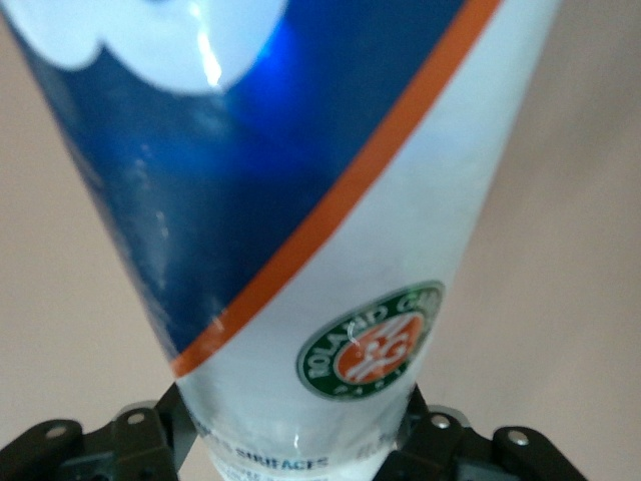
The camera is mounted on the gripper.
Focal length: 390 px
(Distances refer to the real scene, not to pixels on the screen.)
Query: distance from point (449,70) to point (29,226)? Round it. Write numbers in words.
Result: twenty-seven centimetres
Query: distance from point (322,275) to point (486,426)? Round it. Write numbers in words.
Result: twenty-one centimetres
Query: distance from point (77,19) to point (166,77)? Round it. Write numbers in words.
Result: three centimetres
Query: Estimate the camera's range to point (322,275). Round it. Write numbers in words.
Result: eight centimetres
Query: Camera-to-point (166,77) range? Round it. Write numbers in words.
Result: seven centimetres
Query: In this picture, how far from the camera is point (449,70)? Round it. Write numbers in words.
Result: ten centimetres
Query: Find how much deeper point (29,226) is than point (153,122) in this image. Round it. Write numbers in words.
Result: seventeen centimetres
